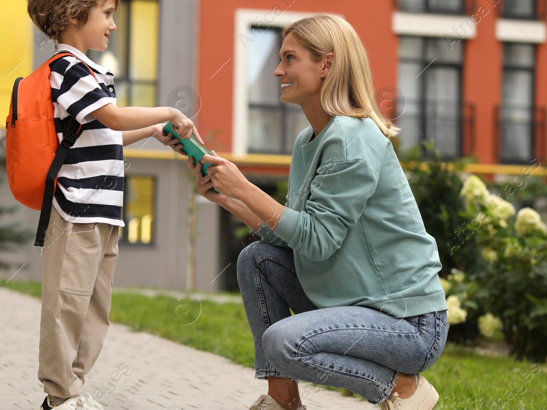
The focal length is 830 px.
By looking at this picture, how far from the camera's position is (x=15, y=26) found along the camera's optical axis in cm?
1860

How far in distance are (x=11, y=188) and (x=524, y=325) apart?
438 centimetres

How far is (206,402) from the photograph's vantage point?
4.14m

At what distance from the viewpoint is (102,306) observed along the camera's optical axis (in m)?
3.34

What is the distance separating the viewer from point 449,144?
19.6m

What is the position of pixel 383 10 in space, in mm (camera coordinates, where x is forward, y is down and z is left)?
(19232, -4525, -2564)

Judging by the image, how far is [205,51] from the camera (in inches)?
731

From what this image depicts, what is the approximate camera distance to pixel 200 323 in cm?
758

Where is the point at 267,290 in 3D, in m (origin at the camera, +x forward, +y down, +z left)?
(3.31, 0.34, 0.02)

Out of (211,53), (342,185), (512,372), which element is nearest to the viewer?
(342,185)

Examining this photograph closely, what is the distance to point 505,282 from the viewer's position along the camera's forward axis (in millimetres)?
6530

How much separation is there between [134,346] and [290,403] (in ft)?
10.7

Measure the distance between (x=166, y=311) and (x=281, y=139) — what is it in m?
10.4

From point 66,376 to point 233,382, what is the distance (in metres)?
1.84

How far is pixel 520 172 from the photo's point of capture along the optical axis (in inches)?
748

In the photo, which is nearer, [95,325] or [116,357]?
[95,325]

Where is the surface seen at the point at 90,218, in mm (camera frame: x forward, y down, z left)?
(3142, 51, 689)

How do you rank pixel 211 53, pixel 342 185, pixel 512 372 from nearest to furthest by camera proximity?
pixel 342 185, pixel 512 372, pixel 211 53

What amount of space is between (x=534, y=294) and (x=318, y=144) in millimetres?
3800

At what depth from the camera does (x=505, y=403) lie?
4.18 metres

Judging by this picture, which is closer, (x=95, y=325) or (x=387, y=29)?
(x=95, y=325)

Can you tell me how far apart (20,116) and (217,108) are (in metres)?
15.4

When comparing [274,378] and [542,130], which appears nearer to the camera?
[274,378]
